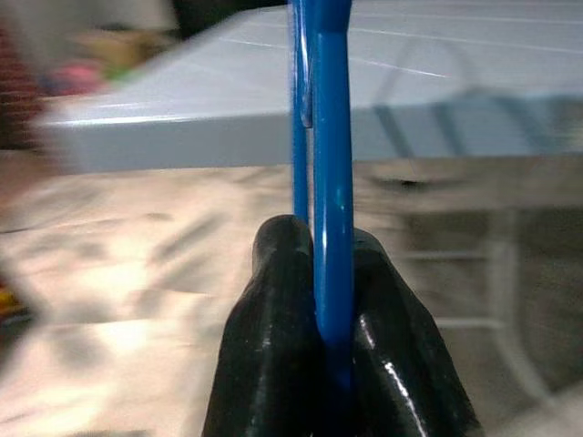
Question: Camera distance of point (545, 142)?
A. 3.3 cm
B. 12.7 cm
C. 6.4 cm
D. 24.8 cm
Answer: D

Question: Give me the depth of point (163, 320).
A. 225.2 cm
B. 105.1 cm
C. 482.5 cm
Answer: B

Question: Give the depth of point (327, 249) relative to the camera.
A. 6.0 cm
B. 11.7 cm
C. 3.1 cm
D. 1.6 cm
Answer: A

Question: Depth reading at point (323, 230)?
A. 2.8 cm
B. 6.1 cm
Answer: B

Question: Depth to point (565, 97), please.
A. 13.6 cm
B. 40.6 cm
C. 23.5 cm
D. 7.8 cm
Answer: C

